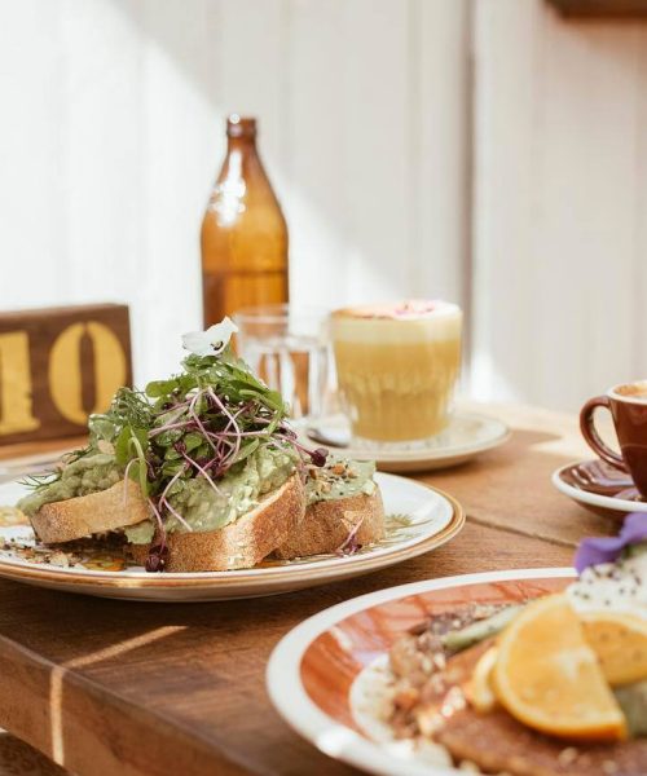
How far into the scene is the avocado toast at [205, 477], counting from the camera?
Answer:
103.2 centimeters
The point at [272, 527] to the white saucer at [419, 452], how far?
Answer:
29.8 centimeters
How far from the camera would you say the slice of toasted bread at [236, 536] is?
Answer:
100.9 centimeters
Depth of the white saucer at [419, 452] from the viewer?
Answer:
129.7 centimeters
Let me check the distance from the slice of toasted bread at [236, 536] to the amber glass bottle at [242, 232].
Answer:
65.5 centimeters
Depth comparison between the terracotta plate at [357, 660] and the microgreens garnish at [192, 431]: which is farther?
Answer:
The microgreens garnish
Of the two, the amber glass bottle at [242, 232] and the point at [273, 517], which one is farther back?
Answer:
The amber glass bottle at [242, 232]
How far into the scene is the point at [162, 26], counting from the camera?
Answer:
214.4 centimeters
